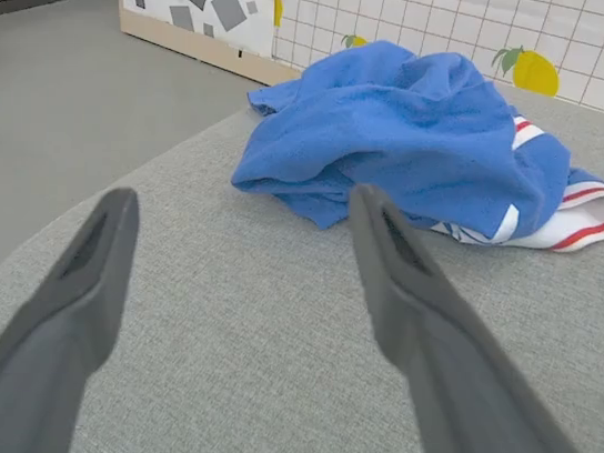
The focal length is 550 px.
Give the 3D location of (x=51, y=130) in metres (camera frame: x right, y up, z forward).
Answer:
(-0.544, 0.208, 1.107)

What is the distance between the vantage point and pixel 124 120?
1.174 metres

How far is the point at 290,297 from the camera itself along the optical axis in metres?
0.289

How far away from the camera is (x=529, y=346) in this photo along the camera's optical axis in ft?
0.909

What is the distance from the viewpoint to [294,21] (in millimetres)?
1196

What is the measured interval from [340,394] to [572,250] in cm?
16.6

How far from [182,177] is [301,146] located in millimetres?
114

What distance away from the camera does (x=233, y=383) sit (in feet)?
0.827

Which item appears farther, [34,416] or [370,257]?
[370,257]

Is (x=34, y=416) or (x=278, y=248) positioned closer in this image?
(x=34, y=416)

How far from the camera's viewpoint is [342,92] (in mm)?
298

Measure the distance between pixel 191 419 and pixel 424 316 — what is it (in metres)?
0.186

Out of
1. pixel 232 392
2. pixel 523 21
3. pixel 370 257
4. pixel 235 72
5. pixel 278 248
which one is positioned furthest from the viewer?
pixel 235 72

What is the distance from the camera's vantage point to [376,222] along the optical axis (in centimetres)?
9.8

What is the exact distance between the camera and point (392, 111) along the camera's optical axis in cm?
29.6

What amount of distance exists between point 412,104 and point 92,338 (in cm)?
24.5

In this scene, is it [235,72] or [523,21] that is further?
[235,72]

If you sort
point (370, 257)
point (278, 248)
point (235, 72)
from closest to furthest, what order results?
point (370, 257)
point (278, 248)
point (235, 72)

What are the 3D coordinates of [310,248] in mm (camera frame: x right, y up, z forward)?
(4, -11, 316)

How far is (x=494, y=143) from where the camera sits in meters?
0.275

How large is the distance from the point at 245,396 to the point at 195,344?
0.037 metres

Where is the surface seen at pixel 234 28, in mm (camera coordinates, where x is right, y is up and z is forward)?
(-163, 491, 1287)

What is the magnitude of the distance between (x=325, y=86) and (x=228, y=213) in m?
0.100
